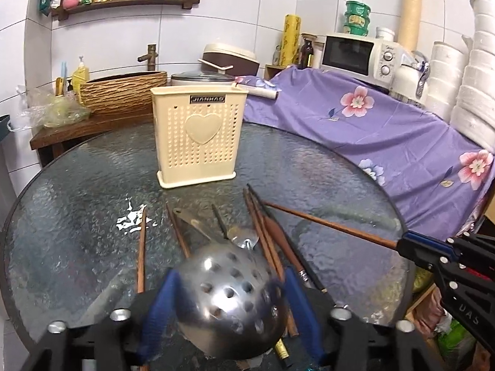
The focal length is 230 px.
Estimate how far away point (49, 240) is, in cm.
24.8
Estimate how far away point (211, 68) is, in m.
0.954
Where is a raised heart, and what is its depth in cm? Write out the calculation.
Pixel: (198, 139)
Edges: (191, 140), (211, 112)
Apparent size = √((211 − 191)² + (140 − 112)²) = 34 px
Actual size ≈ 5.1 cm
Distance from the camera = focal length × actual size ÷ apparent size = 230 × 5.1 ÷ 34 = 34.5 cm
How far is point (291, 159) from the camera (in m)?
0.518
